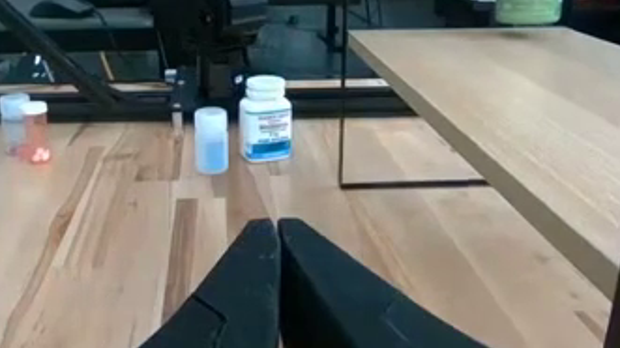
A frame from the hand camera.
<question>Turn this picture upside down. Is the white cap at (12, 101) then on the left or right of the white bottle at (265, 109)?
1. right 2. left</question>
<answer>1. right</answer>
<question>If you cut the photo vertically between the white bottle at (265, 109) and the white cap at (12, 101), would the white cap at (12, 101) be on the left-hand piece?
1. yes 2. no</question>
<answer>1. yes</answer>
